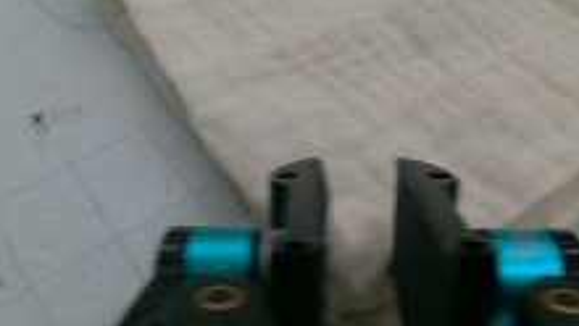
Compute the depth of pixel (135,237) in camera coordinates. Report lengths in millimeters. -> 125 mm from the camera.
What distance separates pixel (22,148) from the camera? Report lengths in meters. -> Its depth is about 0.139 m.
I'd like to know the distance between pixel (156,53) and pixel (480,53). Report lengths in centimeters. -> Somewhere around 8.8 cm.
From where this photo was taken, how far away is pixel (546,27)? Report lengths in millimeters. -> Around 166 mm.
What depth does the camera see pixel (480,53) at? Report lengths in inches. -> 6.3 in or so.
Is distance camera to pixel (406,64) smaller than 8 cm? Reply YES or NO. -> NO
